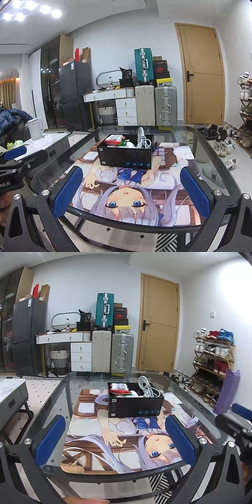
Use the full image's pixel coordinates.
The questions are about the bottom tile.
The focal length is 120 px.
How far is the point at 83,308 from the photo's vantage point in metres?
1.87

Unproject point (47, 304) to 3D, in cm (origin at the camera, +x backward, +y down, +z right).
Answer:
(-167.0, -152.4, -153.0)

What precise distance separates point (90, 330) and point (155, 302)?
148.7 centimetres

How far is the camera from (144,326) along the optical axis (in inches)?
87.59

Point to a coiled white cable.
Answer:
[147, 388]

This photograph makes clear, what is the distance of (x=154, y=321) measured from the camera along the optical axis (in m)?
2.22

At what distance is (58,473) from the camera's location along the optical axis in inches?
5.90

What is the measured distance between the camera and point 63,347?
6.719 ft

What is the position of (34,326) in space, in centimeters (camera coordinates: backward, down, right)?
(-146.4, -92.0, -154.0)

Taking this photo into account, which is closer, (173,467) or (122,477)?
(122,477)

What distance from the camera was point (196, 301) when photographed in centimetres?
166.2

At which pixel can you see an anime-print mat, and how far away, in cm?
(97,426), 31.0 cm

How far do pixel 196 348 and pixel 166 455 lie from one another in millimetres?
1767

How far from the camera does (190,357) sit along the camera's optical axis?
6.976 feet

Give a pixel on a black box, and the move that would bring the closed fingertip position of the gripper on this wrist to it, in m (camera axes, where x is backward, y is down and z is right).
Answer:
(136, 407), offset (-0.229, 0.052, 0.043)

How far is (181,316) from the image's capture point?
2233 millimetres

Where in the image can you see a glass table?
(188, 397)

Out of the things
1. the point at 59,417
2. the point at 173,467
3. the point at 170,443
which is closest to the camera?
the point at 59,417

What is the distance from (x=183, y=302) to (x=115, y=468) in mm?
3002

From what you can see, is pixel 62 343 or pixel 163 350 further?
pixel 163 350

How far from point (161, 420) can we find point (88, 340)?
1707 mm
